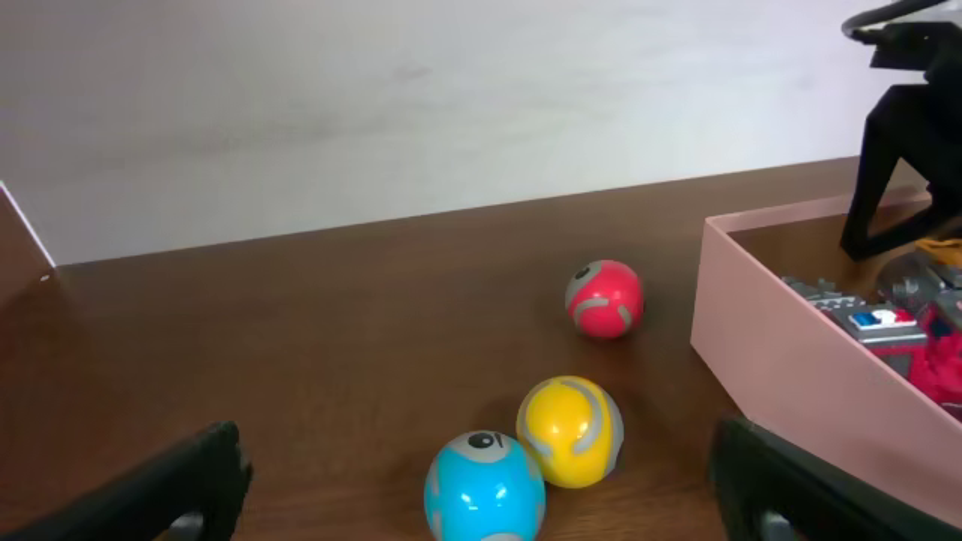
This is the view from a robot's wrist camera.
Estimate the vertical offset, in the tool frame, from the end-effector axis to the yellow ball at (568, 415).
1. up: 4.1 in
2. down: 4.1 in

2

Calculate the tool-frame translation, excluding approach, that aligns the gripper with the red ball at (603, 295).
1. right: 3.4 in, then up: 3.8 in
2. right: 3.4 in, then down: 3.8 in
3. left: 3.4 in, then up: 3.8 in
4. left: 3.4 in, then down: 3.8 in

2

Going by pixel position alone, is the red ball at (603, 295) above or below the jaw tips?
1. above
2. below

1

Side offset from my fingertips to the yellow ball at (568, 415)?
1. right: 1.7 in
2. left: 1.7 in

1

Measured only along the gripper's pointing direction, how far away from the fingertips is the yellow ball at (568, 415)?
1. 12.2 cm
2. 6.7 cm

1

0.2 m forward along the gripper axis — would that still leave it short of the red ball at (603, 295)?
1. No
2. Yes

2

